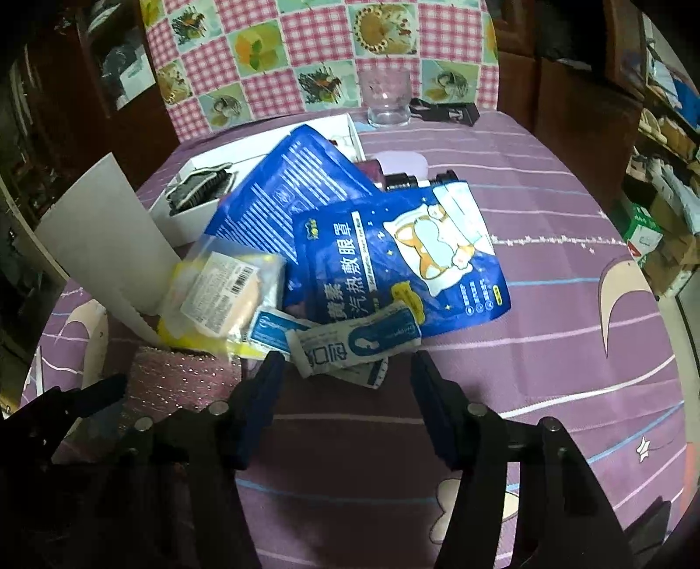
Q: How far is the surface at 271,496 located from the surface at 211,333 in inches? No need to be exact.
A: 4 inches.
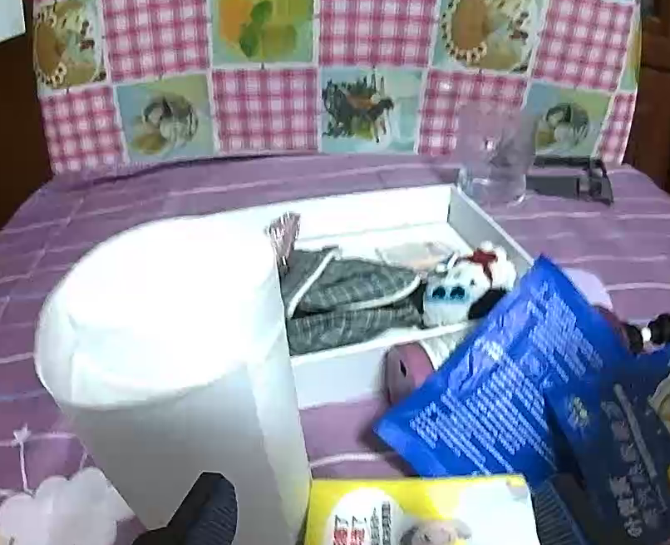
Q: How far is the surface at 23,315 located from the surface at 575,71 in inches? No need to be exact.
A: 25 inches.
